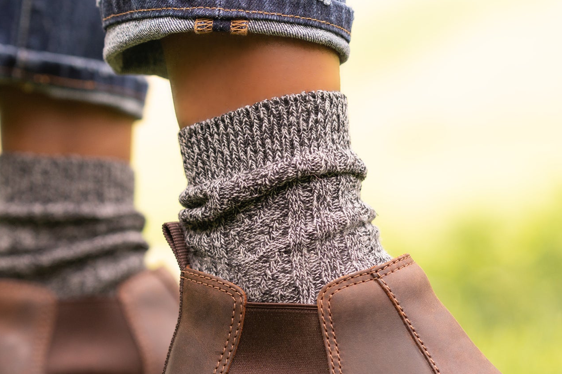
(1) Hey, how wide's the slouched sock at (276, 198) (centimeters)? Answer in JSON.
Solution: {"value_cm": 9.8}
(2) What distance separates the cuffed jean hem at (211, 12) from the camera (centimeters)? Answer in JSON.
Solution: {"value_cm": 60.8}
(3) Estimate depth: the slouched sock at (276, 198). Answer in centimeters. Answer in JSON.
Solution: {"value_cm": 63.7}
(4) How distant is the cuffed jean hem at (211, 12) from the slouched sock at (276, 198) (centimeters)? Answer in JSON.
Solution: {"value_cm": 9.8}
